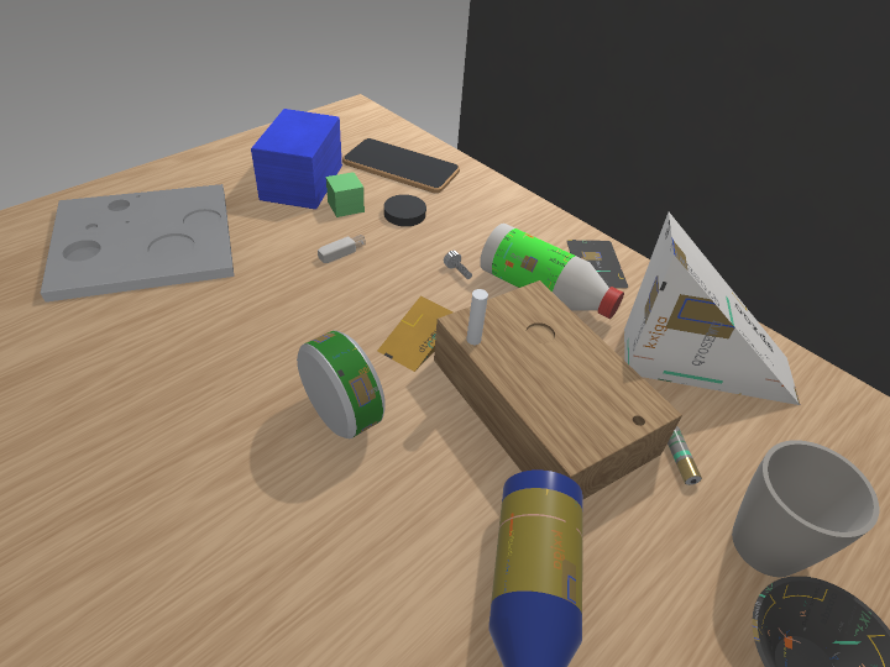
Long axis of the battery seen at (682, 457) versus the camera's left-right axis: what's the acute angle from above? 84°
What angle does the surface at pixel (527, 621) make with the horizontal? 33°
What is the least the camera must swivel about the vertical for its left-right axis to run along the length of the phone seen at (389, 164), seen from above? 25°
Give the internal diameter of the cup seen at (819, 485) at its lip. 0.07 m
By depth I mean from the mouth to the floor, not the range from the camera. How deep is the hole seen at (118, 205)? 0.01 m
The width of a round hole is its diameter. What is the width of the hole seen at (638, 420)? 0.01 m
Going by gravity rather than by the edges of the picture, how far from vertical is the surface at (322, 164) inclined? 0°
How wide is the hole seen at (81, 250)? 0.04 m
